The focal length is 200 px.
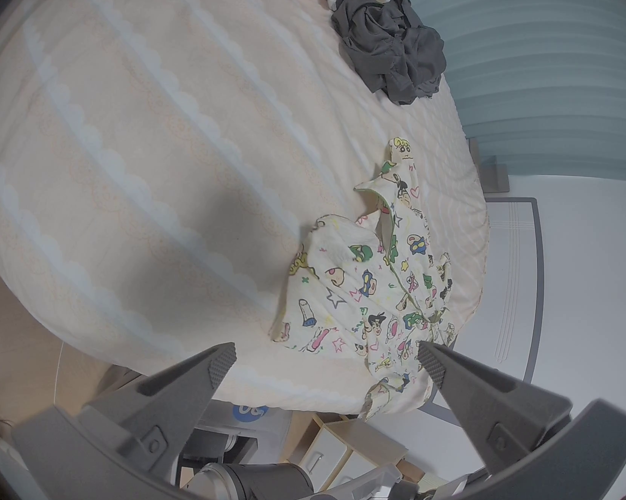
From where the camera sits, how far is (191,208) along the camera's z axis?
0.137 metres

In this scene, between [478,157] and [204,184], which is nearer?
[204,184]

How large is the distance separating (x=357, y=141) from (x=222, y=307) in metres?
0.264

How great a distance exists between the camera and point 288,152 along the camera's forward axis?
188 mm

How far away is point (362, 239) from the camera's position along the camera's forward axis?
0.237 m

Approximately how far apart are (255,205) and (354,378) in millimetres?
300

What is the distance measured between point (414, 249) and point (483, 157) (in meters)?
1.642

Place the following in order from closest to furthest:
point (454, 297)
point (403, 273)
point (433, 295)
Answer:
1. point (403, 273)
2. point (433, 295)
3. point (454, 297)

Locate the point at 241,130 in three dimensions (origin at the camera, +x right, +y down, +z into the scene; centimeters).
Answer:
(-6.6, -10.7, 15.6)

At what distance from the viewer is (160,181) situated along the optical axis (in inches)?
4.71

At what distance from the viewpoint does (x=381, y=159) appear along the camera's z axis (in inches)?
11.19

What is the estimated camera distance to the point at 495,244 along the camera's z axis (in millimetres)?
912

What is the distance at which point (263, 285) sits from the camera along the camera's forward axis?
17.9cm

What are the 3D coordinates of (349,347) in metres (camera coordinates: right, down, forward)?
(0.050, 0.137, 0.254)

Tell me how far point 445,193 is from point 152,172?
66.6 centimetres

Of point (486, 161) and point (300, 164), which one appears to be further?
point (486, 161)

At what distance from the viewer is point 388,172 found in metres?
0.281

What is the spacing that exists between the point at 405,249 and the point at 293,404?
1.007 ft

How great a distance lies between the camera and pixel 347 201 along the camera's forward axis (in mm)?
245

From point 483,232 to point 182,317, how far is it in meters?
1.047

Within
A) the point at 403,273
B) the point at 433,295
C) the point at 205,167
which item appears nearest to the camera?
the point at 205,167

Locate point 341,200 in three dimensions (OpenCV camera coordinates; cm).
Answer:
(3.4, -6.2, 23.8)
